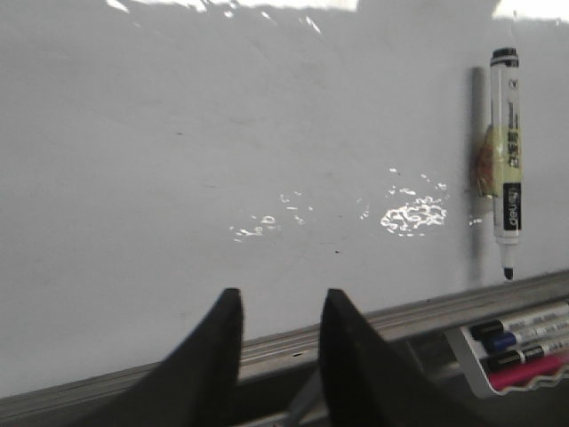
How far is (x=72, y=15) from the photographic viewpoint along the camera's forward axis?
184 millimetres

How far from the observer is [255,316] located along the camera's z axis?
0.728 feet

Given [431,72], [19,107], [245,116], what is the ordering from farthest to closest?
[431,72] > [245,116] > [19,107]

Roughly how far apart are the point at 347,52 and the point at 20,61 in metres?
0.15

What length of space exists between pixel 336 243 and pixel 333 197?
2.5cm

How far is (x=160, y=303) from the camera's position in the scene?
0.20m

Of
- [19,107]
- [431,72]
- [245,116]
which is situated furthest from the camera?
[431,72]

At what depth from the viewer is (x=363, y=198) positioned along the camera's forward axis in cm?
24.1

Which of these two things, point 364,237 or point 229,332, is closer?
point 229,332

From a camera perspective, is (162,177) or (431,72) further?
(431,72)

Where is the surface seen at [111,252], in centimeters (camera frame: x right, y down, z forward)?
(-7.7, 2.5, 19.6)

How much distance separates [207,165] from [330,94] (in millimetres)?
75

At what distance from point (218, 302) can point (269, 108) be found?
5.12 inches

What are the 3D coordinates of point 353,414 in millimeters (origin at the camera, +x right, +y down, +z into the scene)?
(15, 46, 94)

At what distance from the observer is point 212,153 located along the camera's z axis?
210 millimetres

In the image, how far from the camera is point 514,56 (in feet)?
0.86

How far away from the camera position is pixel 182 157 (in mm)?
205

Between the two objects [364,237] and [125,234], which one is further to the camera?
[364,237]

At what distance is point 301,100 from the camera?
0.737 ft

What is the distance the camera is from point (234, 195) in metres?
0.21

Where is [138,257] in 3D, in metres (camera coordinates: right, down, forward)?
(-0.067, 0.028, 0.200)

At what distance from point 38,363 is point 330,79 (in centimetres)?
18.8

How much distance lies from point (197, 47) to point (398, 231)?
0.14 m
